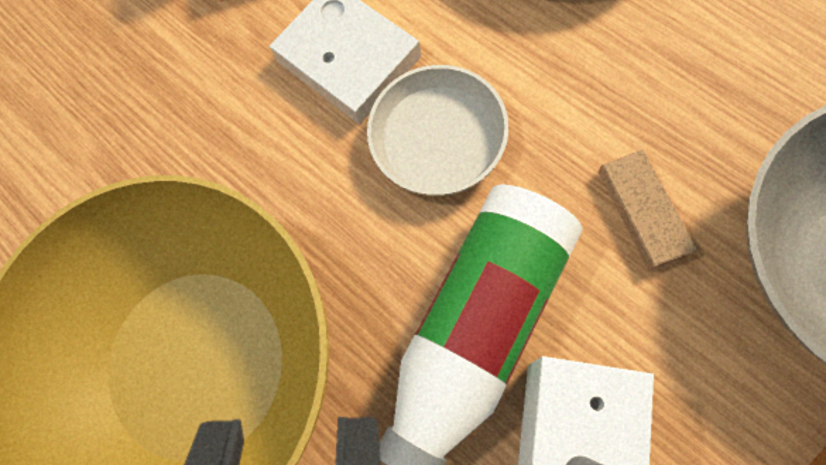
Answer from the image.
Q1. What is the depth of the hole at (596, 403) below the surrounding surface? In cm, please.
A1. 1.0

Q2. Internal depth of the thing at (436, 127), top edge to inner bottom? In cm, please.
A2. 1.4

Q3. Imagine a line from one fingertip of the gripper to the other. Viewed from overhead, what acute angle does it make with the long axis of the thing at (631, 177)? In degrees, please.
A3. 72

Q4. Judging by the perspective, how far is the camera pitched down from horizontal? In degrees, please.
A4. 74

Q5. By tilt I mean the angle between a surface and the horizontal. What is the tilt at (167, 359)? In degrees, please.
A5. 0

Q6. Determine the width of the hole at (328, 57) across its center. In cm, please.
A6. 0.7

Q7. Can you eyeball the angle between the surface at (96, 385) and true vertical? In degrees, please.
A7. 45

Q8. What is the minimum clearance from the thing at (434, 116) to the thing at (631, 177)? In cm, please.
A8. 4.9

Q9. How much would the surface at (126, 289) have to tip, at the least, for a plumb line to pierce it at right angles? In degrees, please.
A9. 46

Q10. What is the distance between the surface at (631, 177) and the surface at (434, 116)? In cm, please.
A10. 10.8

